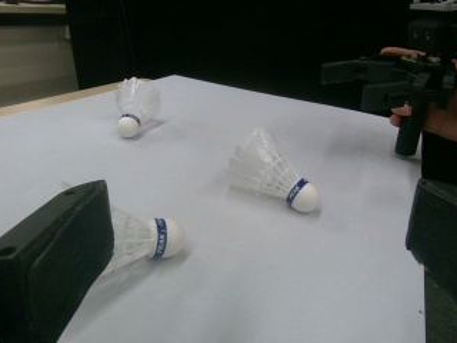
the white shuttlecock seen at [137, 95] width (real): 5.1 cm.
